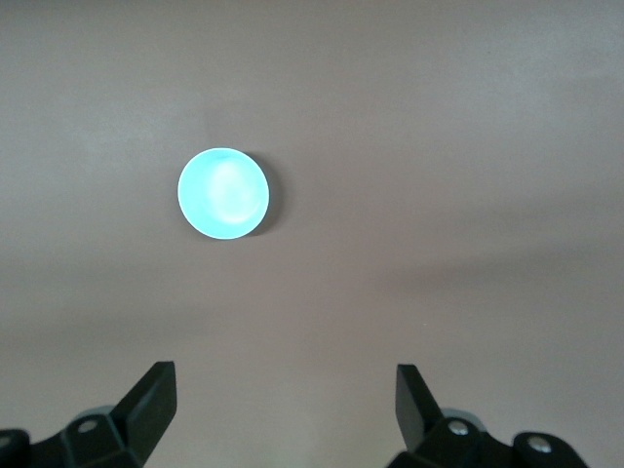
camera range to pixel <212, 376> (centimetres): 59.6
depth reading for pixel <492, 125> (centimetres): 50.4
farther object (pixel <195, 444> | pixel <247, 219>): pixel <195, 444>
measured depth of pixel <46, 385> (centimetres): 60.8
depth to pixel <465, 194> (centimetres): 52.4
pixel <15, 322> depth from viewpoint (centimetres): 58.7
